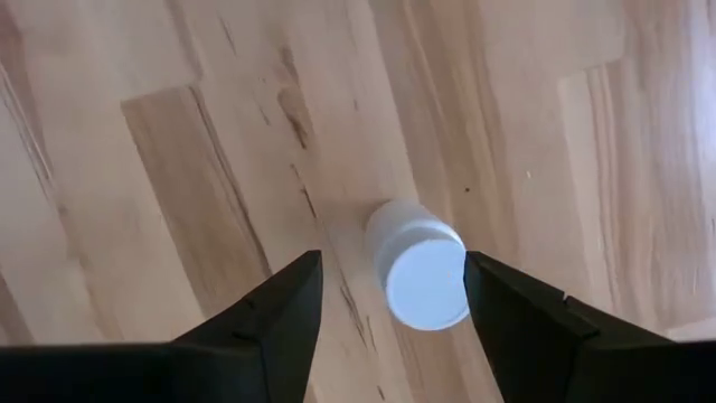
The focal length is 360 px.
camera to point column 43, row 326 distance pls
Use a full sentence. The z-distance from the camera to point column 43, row 326 is 19.0cm.
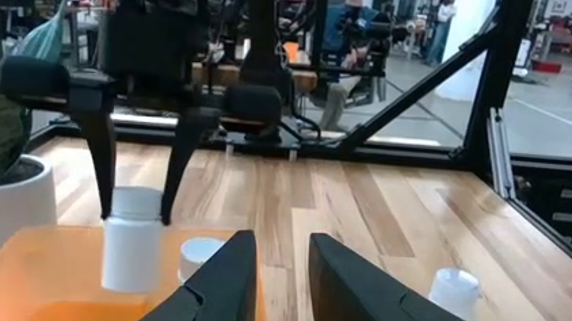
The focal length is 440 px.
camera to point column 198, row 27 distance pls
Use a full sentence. The z-distance from the camera to point column 198, row 27 is 27.1cm.
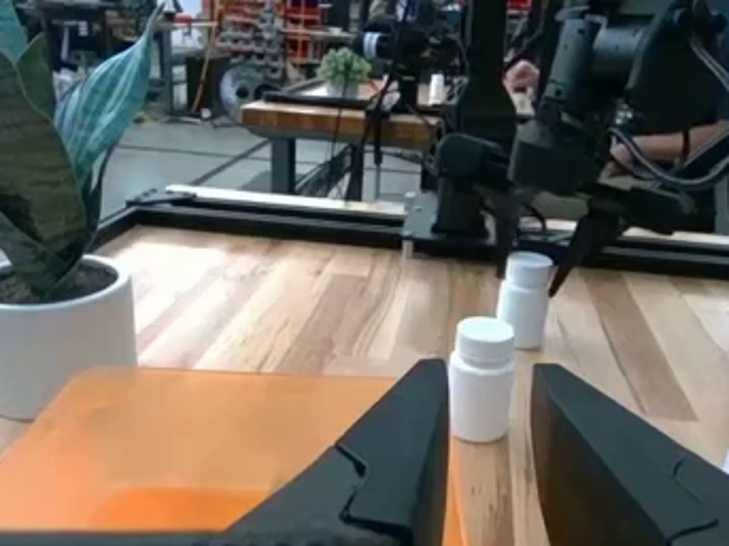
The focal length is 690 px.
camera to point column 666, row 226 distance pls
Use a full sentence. The z-distance from the camera to point column 666, row 226 is 48.1cm.
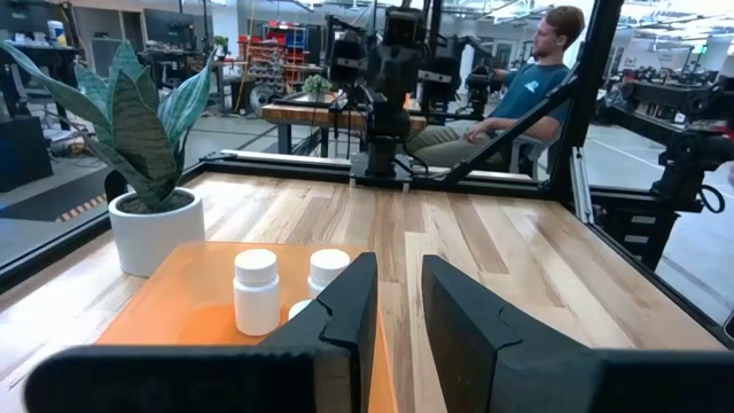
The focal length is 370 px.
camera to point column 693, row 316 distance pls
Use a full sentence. The z-distance from the camera to point column 693, row 316 is 41.5cm.
